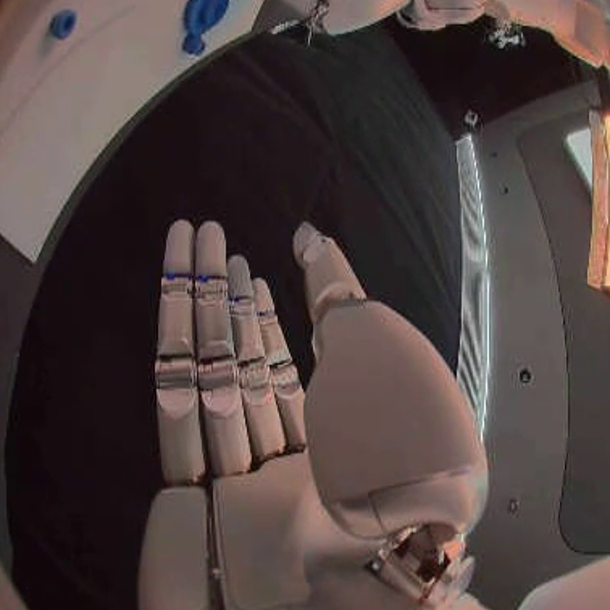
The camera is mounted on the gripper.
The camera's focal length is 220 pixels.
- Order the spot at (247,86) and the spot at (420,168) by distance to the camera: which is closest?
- The spot at (247,86), it seems.
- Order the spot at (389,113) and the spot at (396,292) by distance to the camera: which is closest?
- The spot at (396,292), it seems.
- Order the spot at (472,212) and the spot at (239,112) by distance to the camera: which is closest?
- The spot at (239,112), it seems.
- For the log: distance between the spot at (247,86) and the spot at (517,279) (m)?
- Looks like 1.911 m.
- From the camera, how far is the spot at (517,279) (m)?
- Approximately 1.132 m.
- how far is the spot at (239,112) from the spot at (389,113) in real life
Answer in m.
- It's about 1.033 m.
